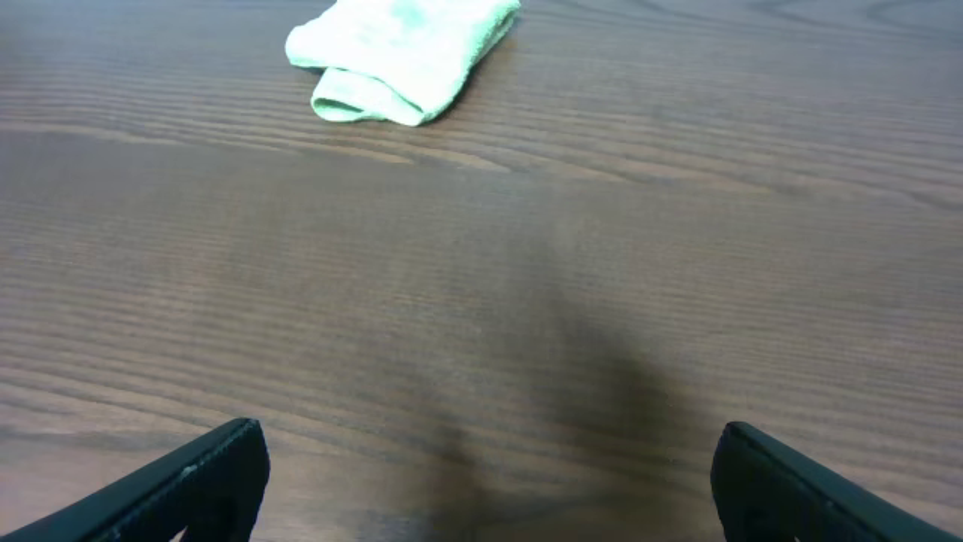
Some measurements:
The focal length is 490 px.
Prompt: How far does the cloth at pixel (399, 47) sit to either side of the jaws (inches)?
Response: Approximately 2.4 in to the left.

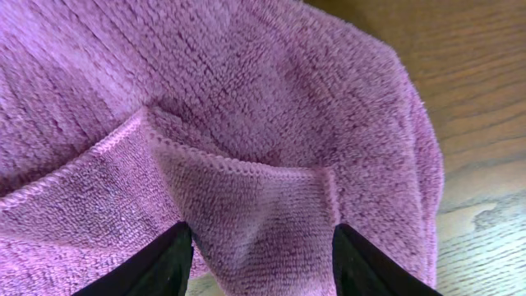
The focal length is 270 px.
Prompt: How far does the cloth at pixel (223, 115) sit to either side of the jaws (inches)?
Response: Approximately 0.7 in to the left.

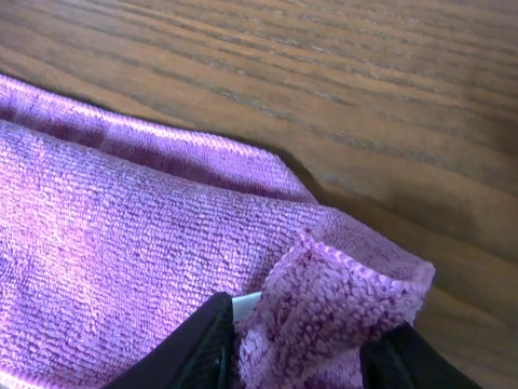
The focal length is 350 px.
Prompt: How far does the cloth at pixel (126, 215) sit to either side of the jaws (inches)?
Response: Approximately 2.4 in to the left.

